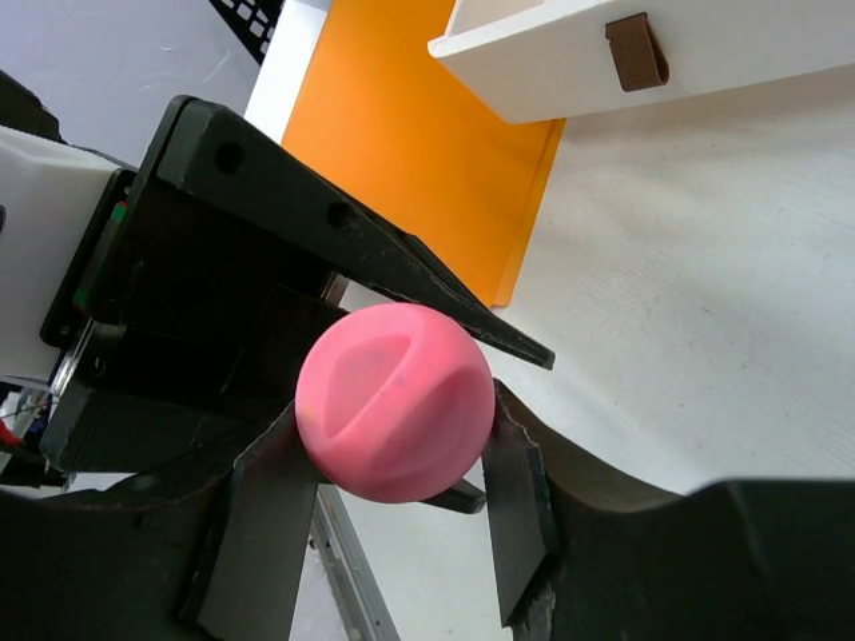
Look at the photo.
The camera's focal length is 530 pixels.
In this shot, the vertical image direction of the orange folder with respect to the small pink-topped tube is up.
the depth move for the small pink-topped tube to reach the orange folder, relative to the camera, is farther
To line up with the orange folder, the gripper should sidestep left.
